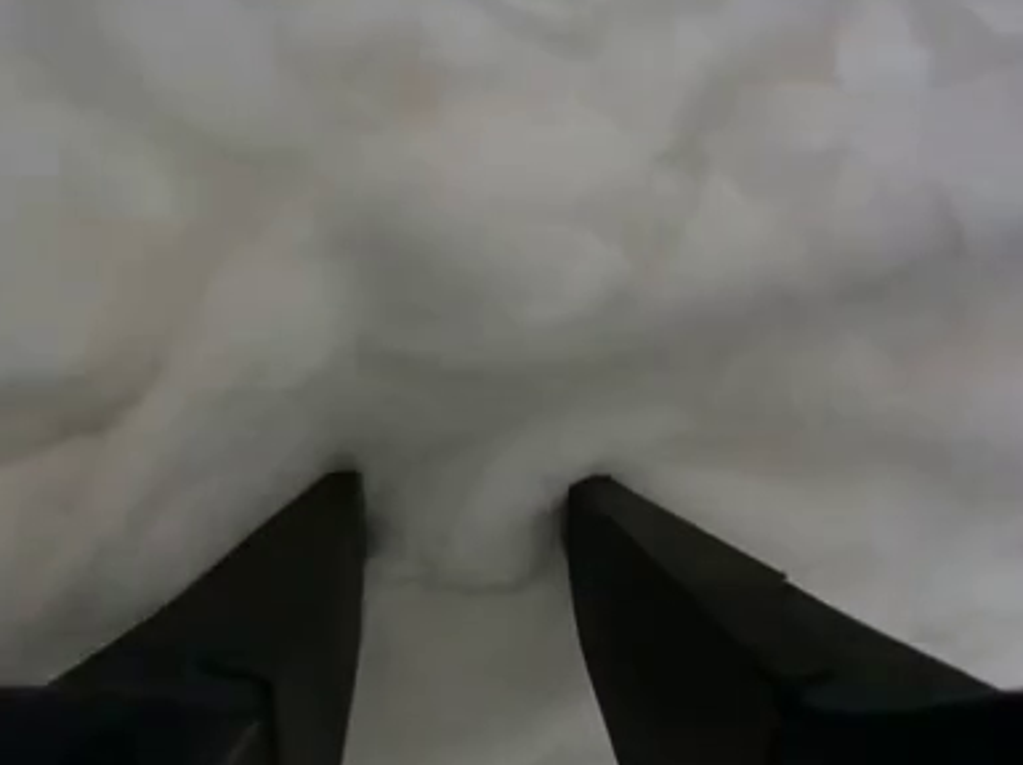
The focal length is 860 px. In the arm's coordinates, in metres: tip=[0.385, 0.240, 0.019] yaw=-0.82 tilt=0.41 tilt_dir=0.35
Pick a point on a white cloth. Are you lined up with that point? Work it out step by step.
White cloth: at (463, 452)
Where the gripper would land: (480, 512)
Offset right in the image ≈ -0.002 m
Offset up in the image ≈ 0.008 m
Image right, in the arm's axes = (cos(yaw), sin(yaw)) = (cos(-0.82), sin(-0.82)) = (0.682, -0.731)
Image up, in the arm's axes = (-sin(yaw), cos(yaw)) = (0.731, 0.682)
Move = offset right × image right + offset up × image up = -0.002 × (0.682, -0.731) + 0.008 × (0.731, 0.682) = (0.004, 0.007) m
New position = tip + move = (0.385, 0.240) + (0.004, 0.007) = (0.389, 0.247) m
Length of the move = √(0.004² + 0.007²) = 0.008 m
Lined up (within 0.02 m)? 0.008 < 0.02, so yes
